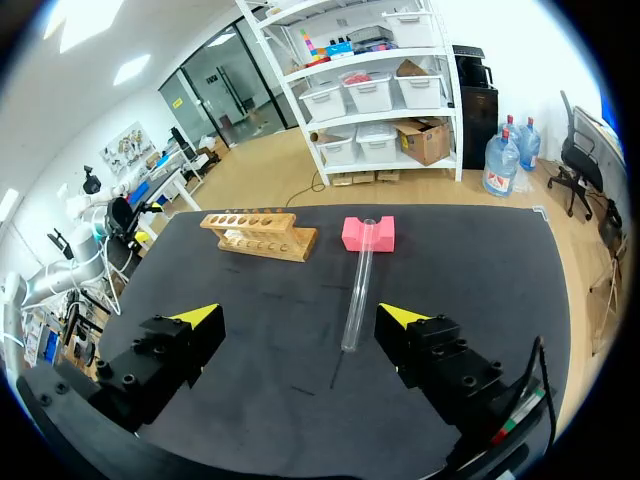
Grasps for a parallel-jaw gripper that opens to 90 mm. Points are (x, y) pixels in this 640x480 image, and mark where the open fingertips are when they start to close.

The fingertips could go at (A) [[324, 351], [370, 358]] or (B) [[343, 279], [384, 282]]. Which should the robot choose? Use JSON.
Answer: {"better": "B", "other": "slips"}

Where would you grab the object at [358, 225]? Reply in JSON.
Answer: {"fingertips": [[355, 257], [381, 257]]}

